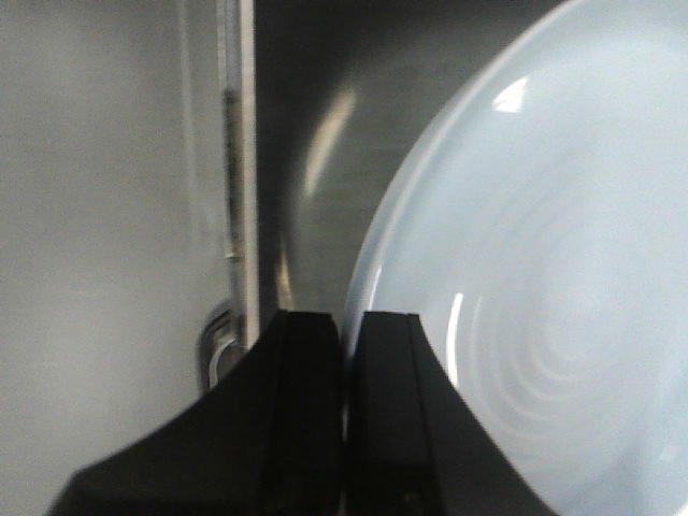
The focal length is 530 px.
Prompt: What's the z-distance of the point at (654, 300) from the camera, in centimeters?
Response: 16.5 centimeters

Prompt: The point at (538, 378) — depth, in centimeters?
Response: 16.0 centimeters

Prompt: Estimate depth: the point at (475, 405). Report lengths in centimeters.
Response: 15.4 centimeters

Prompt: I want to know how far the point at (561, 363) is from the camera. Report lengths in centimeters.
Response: 16.1 centimeters

